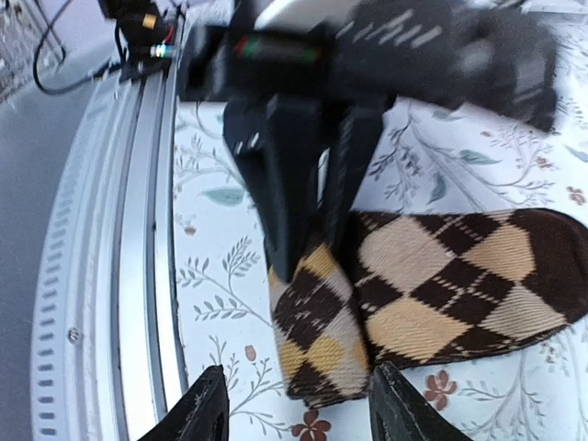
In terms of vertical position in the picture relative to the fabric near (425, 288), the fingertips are further down.
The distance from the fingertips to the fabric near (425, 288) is 3.0 inches.
